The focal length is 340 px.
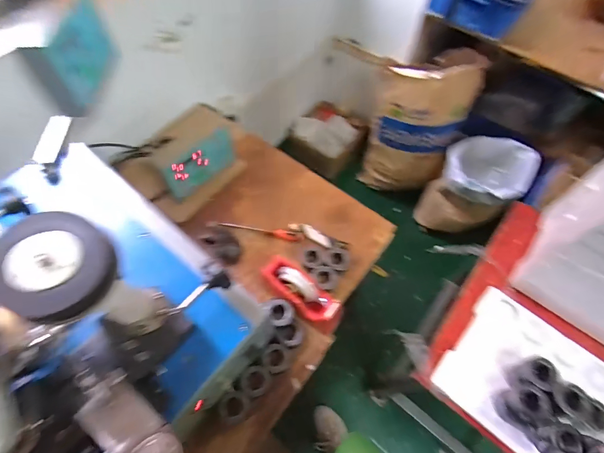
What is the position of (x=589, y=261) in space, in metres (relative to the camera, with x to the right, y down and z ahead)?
(0.557, 0.068, 0.656)

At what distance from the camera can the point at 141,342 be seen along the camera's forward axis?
20.52 inches

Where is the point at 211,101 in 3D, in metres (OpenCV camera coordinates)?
(-0.308, -0.428, 1.149)

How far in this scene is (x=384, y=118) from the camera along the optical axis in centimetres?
147.1

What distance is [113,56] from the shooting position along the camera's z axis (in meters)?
0.816

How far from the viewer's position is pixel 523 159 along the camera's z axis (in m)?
1.354

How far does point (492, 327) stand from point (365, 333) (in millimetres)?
590

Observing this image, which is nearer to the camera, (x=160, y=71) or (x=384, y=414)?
(x=160, y=71)

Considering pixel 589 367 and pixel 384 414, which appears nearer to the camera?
pixel 589 367

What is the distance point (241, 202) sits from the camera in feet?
3.164

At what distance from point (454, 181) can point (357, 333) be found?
72.5cm

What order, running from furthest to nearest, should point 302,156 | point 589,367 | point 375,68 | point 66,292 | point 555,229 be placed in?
1. point 302,156
2. point 375,68
3. point 555,229
4. point 589,367
5. point 66,292

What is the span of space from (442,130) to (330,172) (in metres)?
0.571

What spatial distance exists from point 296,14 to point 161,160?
0.906 m

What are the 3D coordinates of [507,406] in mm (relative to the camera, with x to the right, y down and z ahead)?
(398, 348, 653)

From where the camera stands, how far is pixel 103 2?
75.3 centimetres

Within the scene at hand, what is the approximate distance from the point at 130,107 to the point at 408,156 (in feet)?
3.733

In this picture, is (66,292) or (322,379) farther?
(322,379)

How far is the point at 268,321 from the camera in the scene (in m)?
0.733

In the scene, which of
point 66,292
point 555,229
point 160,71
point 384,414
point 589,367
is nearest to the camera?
point 66,292

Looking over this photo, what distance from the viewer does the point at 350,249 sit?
0.914m

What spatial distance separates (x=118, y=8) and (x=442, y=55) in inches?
44.62

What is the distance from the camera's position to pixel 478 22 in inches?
48.42
